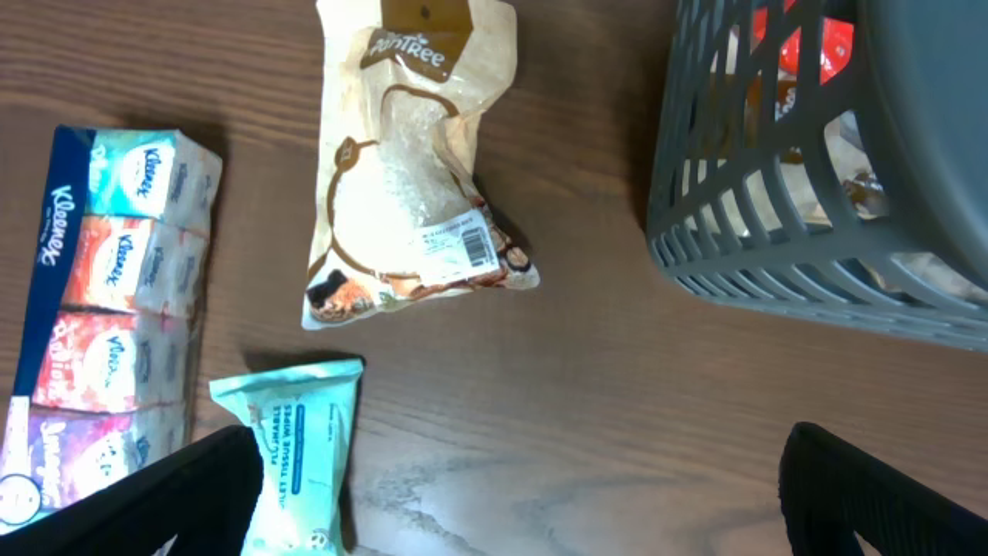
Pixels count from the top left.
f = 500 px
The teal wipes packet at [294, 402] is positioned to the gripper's left.
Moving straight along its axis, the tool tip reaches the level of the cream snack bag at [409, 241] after 22 cm.
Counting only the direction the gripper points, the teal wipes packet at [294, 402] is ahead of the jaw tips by 16 cm.
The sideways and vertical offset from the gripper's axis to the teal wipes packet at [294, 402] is 12 cm left and 12 cm down.
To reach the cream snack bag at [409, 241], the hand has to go left.
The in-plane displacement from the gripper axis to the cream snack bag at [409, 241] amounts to 5 cm left and 5 cm down.
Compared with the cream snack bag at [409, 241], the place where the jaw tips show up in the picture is lower.
